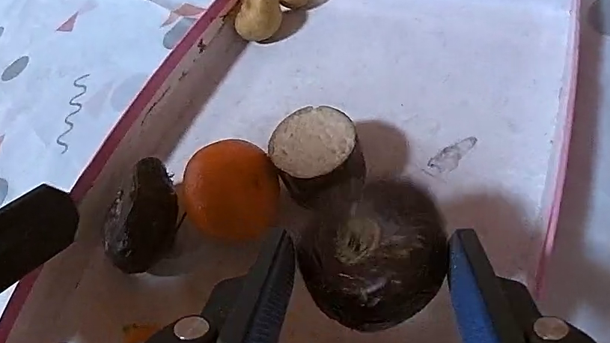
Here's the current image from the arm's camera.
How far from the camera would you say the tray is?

~23 cm.

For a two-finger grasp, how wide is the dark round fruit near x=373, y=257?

~4 cm.

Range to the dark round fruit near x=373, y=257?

~10 cm.

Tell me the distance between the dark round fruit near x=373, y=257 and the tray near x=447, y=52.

~15 cm.

